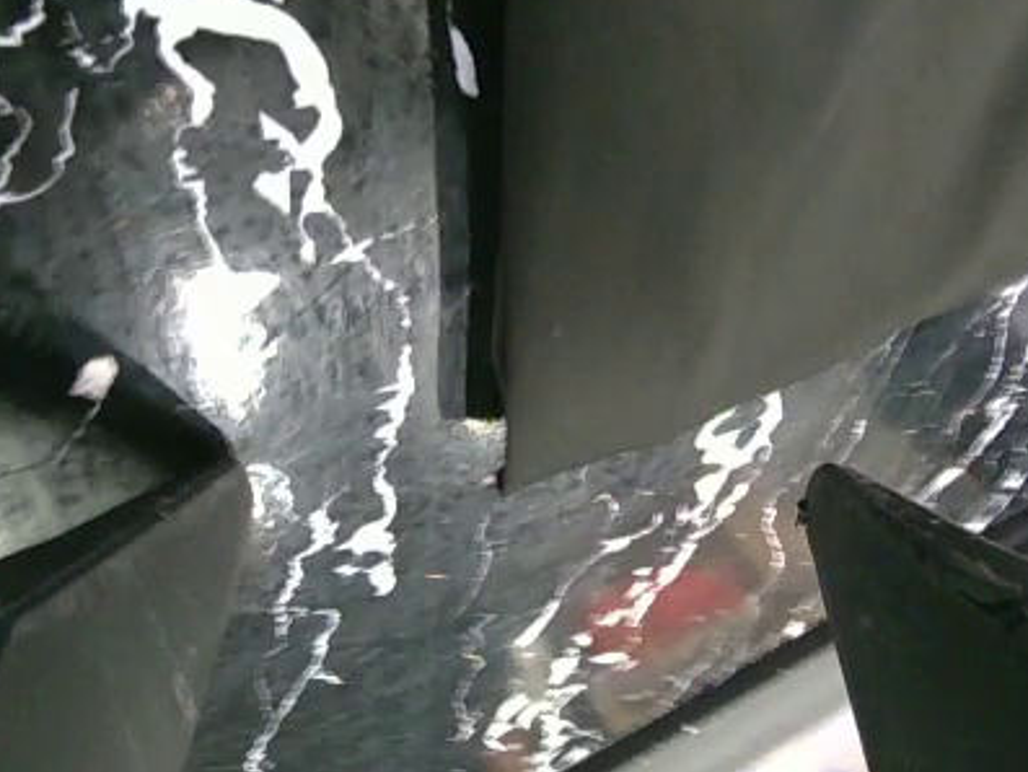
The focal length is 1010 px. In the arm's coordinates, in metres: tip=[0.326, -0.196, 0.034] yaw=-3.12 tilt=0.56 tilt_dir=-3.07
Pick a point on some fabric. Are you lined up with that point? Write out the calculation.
Fabric: pixel (899, 1)
Going straight down, the gripper lands at: (446, 376)
Error right in the image ≈ 0.061 m
Error up in the image ≈ 0.056 m
Image right, in the arm's axes = (cos(yaw), sin(yaw)) = (cos(-3.12), sin(-3.12)) = (-1.000, -0.022)
Image up, in the arm's axes = (-sin(yaw), cos(yaw)) = (0.022, -1.000)
Move = error right · image right + error up · image up = 0.061 · (-1.000, -0.022) + 0.056 · (0.022, -1.000) = (-0.060, -0.057) m
New position = tip + move = (0.326, -0.196) + (-0.060, -0.057) = (0.266, -0.253) m
Length of the move = √((-0.060)² + (-0.057)²) = 0.083 m
Lined up (within 0.02 m)? 0.083 ≥ 0.02, so no
